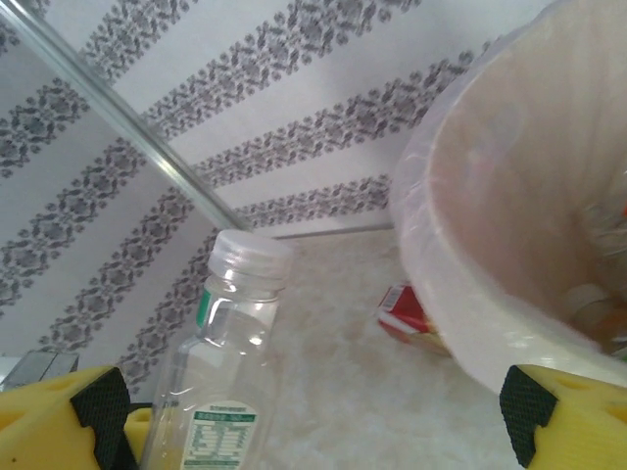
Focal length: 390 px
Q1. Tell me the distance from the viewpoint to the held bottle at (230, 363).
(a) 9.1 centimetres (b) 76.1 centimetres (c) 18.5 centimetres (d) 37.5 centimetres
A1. (c) 18.5 centimetres

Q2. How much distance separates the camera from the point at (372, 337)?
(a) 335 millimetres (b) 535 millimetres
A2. (b) 535 millimetres

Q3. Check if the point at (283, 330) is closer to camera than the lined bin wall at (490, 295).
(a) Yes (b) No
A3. (b) No

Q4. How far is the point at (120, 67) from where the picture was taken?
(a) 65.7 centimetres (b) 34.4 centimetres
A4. (a) 65.7 centimetres

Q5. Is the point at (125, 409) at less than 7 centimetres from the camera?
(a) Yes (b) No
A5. (b) No

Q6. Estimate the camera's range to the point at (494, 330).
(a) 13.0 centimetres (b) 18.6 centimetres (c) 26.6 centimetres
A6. (a) 13.0 centimetres

